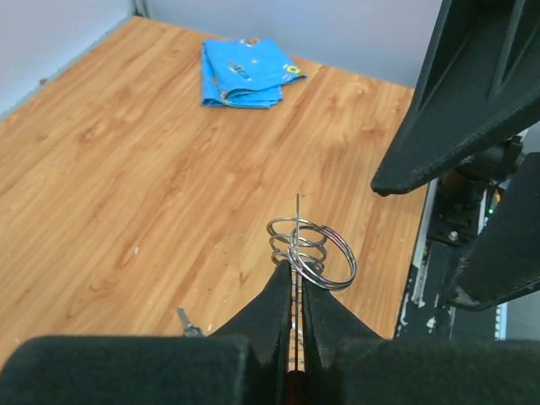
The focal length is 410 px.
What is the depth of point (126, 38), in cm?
84.6
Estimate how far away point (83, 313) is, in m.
0.49
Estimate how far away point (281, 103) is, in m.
0.75
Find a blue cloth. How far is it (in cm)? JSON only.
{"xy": [248, 68], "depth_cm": 77.7}
